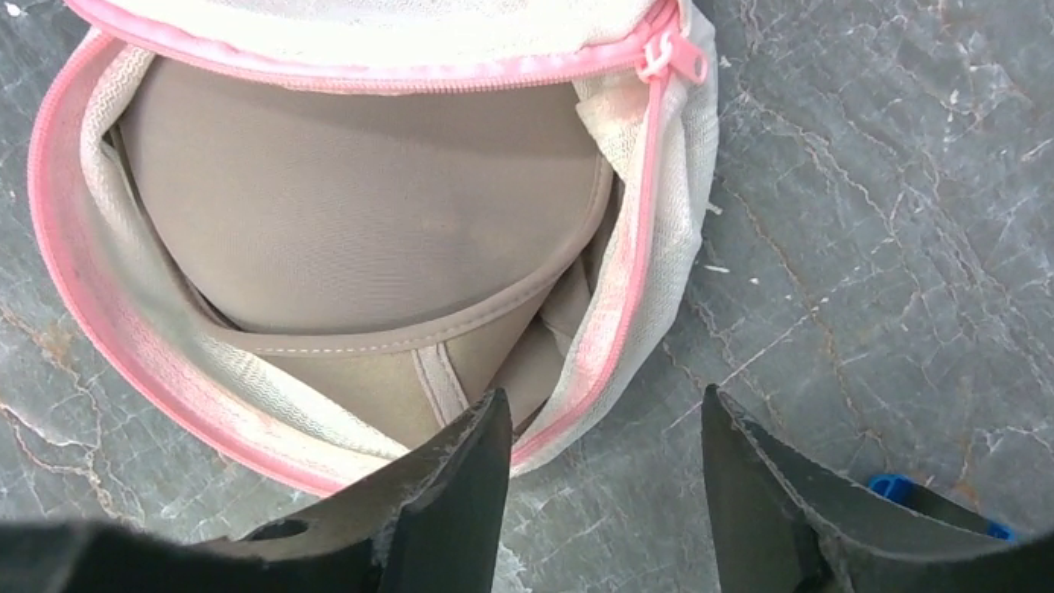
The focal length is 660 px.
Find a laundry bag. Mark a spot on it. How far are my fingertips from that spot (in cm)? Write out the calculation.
Where the fingertips would meet: at (605, 404), depth ≈ 15.0 cm
Laundry bag: at (371, 157), depth ≈ 15.2 cm
Ahead = object depth - fingertip depth = 15.2 - 15.0 = 0.2 cm
Right of the fingertips ≈ -5.4 cm
Down from the fingertips ≈ -5.7 cm
Distance = √(ahead² + right² + down²) = √(0.2² + (-5.4)² + (-5.7)²) = 7.9 cm
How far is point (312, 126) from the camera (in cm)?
15.0
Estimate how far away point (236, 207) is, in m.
0.151
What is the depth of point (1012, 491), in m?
0.225
